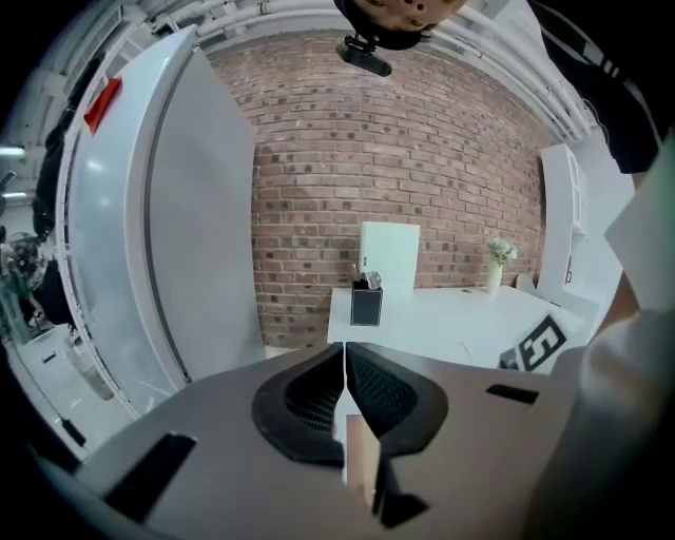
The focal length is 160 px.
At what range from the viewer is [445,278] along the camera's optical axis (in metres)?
0.75

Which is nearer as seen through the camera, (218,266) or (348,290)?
(218,266)

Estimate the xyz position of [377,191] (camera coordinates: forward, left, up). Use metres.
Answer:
(0.663, -0.170, 0.345)

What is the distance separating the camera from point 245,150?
0.45m

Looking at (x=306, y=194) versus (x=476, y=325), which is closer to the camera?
(x=476, y=325)

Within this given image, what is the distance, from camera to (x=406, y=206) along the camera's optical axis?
0.68 m

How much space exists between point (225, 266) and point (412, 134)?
99.4 centimetres

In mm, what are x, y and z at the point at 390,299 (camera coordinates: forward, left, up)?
(632, -213, -128)

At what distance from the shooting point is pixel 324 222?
68.9 centimetres

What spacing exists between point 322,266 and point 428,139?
0.83 m

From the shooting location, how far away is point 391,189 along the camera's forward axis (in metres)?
0.66

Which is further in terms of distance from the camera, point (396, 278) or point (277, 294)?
point (277, 294)

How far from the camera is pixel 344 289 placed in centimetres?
72.6

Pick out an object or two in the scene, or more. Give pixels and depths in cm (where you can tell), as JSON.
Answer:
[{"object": "white board", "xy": [387, 252], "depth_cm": 59.2}, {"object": "small plant", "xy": [496, 252]}]

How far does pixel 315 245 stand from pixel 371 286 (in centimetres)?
37.8

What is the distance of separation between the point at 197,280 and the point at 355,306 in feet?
1.43

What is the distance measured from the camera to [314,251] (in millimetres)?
715

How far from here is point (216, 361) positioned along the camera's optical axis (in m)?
0.39
